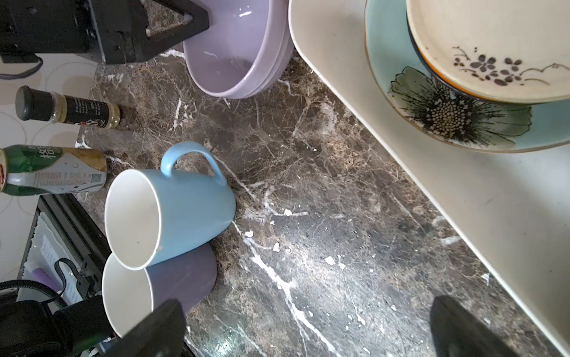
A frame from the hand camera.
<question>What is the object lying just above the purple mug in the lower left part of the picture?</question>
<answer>It is a light blue mug.</answer>
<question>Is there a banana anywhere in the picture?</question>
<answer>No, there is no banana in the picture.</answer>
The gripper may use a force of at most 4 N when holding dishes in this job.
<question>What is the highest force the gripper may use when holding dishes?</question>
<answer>The gripper may use at most 4 N.</answer>
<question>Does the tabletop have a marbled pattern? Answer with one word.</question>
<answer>Yes</answer>
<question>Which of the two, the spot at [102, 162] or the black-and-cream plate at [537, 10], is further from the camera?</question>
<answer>The spot at [102, 162]</answer>
